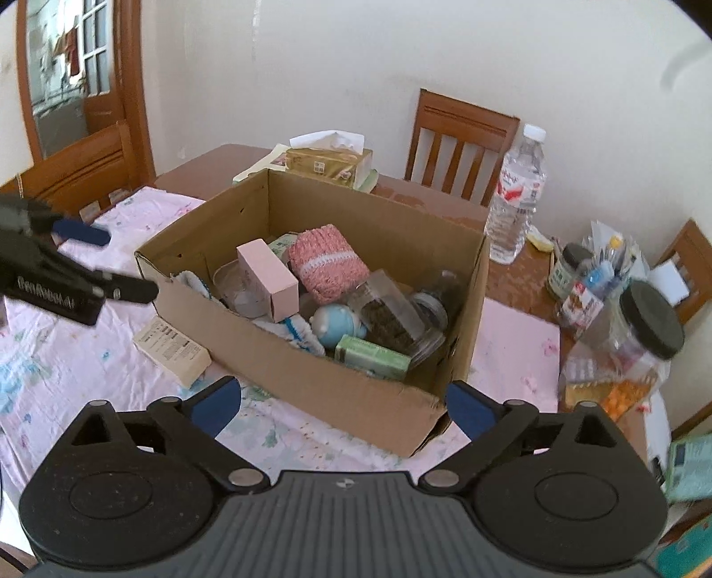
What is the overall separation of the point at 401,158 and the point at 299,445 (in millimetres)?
1272

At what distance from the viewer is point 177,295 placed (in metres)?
0.246

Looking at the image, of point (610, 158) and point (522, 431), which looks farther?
point (610, 158)

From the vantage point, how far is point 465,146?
3.592 feet

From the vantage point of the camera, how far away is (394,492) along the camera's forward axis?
53 mm

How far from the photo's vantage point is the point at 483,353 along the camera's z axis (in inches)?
13.75

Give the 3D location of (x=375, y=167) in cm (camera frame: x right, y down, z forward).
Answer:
(13.3, -59.5, 133.7)

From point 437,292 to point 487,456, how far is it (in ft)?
0.960

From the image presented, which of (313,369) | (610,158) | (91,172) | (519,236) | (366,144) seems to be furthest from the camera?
(366,144)

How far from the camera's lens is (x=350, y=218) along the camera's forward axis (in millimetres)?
388

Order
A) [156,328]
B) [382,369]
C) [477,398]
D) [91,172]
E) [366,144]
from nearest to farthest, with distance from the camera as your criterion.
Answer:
[477,398] → [382,369] → [156,328] → [91,172] → [366,144]

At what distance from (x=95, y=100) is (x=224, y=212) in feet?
8.089

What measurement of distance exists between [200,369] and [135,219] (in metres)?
0.349

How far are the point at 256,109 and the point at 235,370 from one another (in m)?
1.516

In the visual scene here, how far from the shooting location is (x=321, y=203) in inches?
15.48

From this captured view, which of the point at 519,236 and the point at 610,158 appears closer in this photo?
the point at 519,236

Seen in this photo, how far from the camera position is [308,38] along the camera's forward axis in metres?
1.053

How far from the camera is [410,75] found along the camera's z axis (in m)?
1.022

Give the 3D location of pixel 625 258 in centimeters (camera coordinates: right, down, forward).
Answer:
(35.2, -5.9, 30.0)

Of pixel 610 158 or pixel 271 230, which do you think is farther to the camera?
pixel 610 158

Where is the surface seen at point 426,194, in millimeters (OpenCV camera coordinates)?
(166, -224, 627)

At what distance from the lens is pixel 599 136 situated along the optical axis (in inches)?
32.58

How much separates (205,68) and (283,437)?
183.6 centimetres
